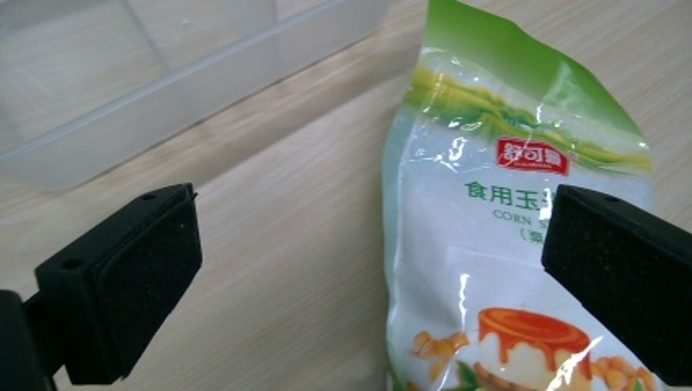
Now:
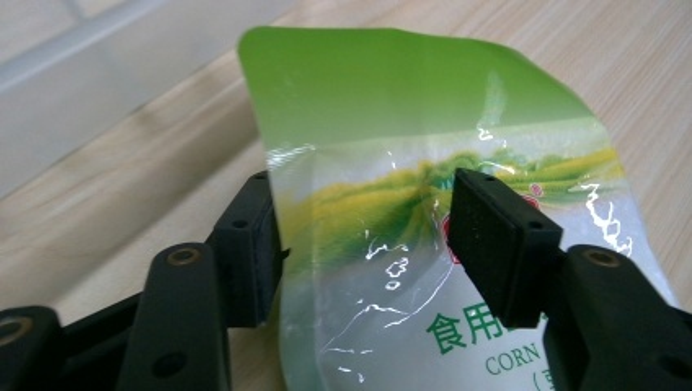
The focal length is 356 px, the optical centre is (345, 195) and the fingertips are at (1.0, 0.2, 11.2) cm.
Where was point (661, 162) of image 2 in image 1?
[666, 157]
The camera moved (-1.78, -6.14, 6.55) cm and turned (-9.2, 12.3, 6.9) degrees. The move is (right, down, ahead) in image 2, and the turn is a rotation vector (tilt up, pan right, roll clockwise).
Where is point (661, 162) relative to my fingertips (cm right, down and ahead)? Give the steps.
Match in image 1: (666, 157)
Lens distortion: small
Corrected for the turn = (666, 157) rotated by (9.2, -12.3, -6.9) degrees = (548, 77)
Parallax in x = 548 - 661 = -113 px
Pixels from centre = 548 - 345 = 203 px
Depth = (focal length · move right - pixels from centre · move ahead) / parallax = (356 · (-1.78) - 203 · 6.55) / (-113) = (-633.68 - 1329.65) / (-113) = -1963.33 / (-113) = 17.4 cm
Right of the camera ≈ 15.6 cm
Down from the camera ≈ -1.7 cm
From the fingertips = (right, down, depth) - fingertips = (15.6, -1.7, 17.4) - (1.0, 0.2, 11.2) = (14.6, -1.9, 6.2) cm
Would closing now pinch that exact spot? no
